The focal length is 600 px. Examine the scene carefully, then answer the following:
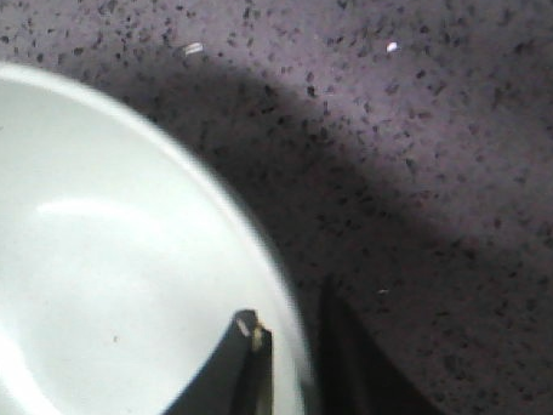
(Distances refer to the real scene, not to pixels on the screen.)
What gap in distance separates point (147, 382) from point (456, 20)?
0.120m

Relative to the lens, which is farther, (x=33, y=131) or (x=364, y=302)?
(x=364, y=302)

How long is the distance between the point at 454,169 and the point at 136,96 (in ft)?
0.279

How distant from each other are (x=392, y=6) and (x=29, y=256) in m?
0.112

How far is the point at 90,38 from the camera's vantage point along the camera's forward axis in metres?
0.161

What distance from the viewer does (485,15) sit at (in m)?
0.144

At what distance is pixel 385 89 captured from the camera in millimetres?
149

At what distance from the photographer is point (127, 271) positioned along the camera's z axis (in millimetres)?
155

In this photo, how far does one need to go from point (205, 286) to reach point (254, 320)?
4.4 cm

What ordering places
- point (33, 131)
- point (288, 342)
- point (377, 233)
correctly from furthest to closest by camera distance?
1. point (377, 233)
2. point (33, 131)
3. point (288, 342)

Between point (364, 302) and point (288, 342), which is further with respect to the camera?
point (364, 302)

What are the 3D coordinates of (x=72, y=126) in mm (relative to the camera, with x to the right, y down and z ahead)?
(-44, -17, 129)

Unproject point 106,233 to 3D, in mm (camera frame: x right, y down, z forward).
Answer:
(-44, 7, 154)

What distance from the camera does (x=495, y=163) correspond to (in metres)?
0.146

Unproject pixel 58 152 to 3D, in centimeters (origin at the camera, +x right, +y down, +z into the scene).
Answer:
(-5.0, -1.3, 13.8)

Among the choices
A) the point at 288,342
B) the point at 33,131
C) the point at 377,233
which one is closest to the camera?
the point at 288,342

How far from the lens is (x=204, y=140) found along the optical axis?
0.158 metres

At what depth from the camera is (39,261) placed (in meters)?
0.158

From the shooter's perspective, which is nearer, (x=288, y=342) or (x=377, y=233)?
(x=288, y=342)

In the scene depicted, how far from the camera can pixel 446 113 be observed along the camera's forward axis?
14.7 centimetres

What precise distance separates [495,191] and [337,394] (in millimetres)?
78

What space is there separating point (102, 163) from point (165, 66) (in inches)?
1.35

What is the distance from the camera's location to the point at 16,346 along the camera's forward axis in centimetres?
16.1
